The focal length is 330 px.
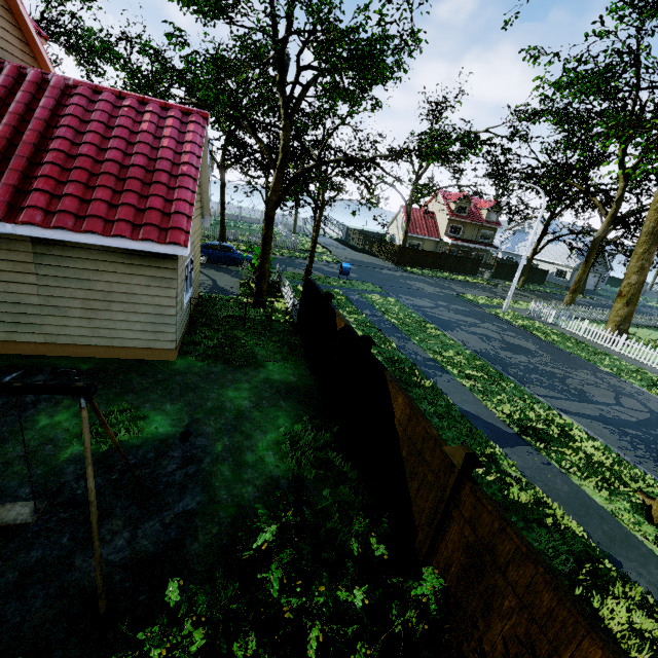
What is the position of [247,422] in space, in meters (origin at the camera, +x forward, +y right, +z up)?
(7.18, -1.78, -2.03)

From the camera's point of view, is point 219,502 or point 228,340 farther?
point 228,340

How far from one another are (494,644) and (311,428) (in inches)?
184

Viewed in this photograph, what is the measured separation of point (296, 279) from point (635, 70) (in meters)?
25.8

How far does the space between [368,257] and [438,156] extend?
84.0 ft

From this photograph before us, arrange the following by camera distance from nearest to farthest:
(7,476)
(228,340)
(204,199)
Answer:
(7,476) < (228,340) < (204,199)

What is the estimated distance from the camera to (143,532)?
182 inches

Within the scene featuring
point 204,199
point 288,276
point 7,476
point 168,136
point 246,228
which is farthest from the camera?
point 246,228

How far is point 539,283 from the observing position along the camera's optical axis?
147 feet

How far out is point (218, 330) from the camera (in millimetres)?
11609

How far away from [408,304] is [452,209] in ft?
93.1

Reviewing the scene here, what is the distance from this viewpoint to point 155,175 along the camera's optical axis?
26.9ft

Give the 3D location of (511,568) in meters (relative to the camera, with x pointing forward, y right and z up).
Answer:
(2.93, 1.63, -2.13)

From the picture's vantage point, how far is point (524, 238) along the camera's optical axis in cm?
5559

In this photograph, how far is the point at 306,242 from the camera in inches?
1730

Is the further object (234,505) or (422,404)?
(422,404)

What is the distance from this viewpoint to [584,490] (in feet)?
24.2

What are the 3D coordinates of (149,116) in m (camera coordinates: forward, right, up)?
(8.88, -4.84, 5.73)

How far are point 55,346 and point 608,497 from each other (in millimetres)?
13646

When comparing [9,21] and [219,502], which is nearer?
[219,502]

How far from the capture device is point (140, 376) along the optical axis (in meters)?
8.22

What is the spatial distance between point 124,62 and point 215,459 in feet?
53.3

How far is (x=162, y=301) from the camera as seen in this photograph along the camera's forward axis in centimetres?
855
